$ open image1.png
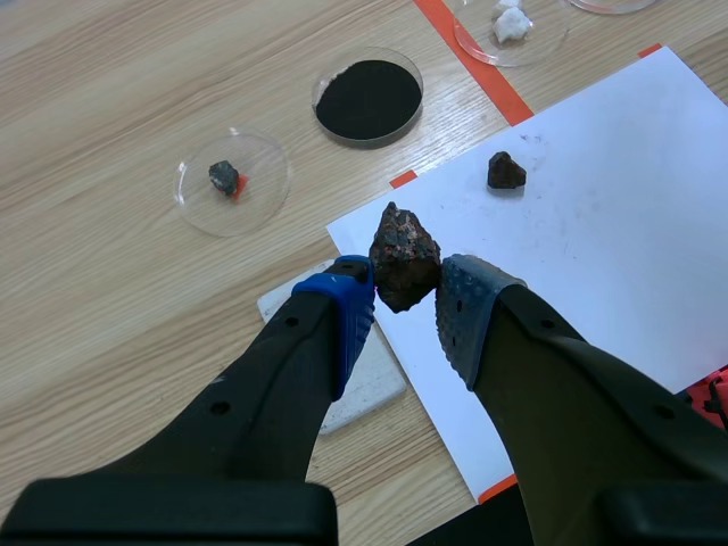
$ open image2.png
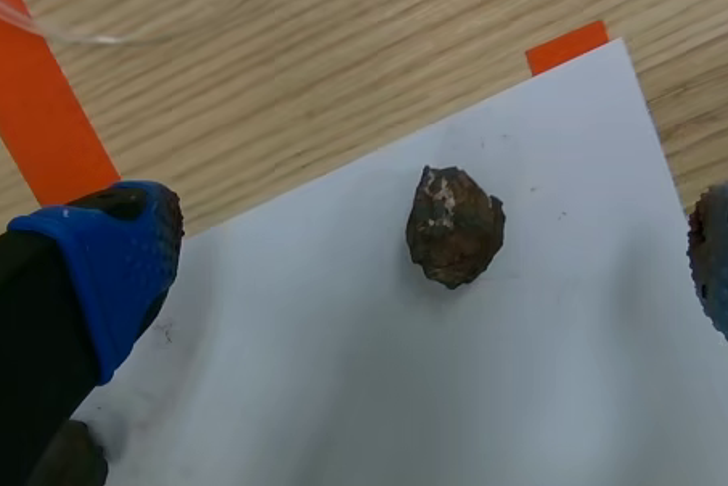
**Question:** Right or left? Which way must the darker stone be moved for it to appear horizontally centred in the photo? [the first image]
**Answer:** Right.

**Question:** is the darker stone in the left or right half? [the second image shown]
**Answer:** Left.

